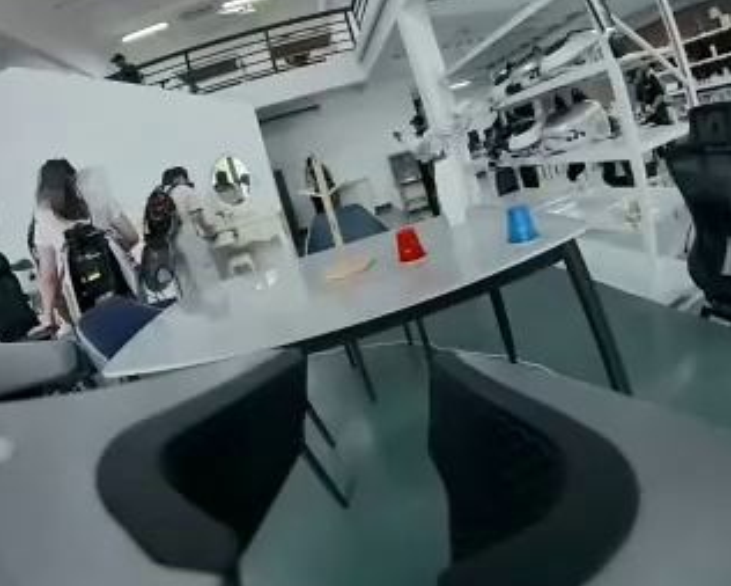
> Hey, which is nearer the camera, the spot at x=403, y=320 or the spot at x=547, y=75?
the spot at x=403, y=320
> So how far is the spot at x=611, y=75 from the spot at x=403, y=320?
~1.43 m
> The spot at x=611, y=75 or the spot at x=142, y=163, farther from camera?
the spot at x=142, y=163
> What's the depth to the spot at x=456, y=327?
~1.97 m
